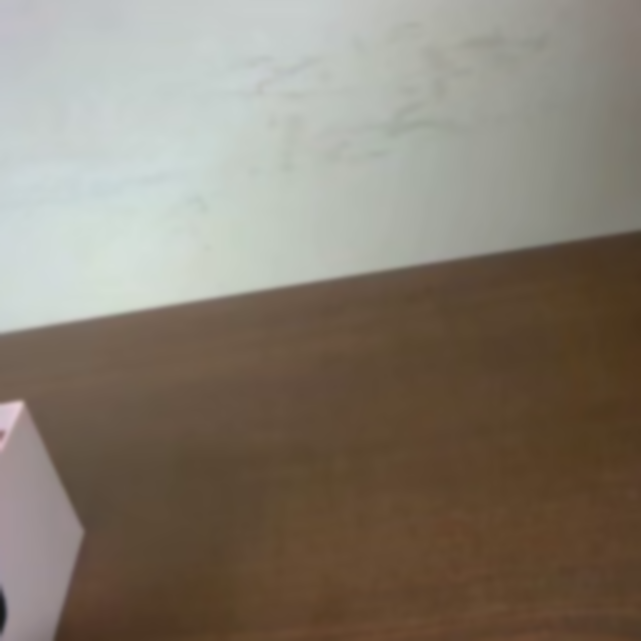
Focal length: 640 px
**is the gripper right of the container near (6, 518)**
Yes

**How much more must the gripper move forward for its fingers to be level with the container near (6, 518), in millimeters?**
145 mm

